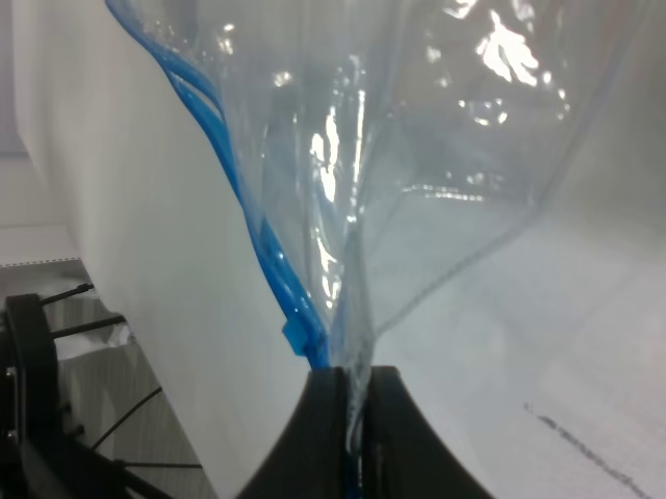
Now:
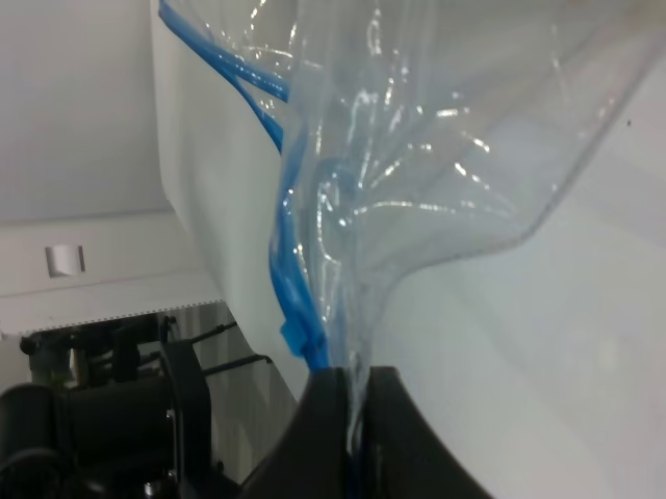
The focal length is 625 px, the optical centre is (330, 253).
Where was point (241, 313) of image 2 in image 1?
[96, 268]
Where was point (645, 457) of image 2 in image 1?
[467, 416]
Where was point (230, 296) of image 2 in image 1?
[85, 250]
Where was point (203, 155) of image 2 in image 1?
[60, 94]
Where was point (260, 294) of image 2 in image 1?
[116, 249]
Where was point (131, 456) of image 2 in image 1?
out of view
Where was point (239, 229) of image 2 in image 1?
[97, 177]
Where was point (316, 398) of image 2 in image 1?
on the gripper
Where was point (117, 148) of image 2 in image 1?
out of view
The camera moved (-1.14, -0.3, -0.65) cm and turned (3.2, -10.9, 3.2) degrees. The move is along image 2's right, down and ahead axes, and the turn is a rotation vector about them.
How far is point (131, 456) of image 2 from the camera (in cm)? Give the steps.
In image 1: out of view, so can't triangulate
Estimated depth ≈ 58.3 cm
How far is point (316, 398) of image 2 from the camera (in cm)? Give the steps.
In image 1: it moves with the camera, so can't triangulate
Estimated depth ≈ 10.2 cm
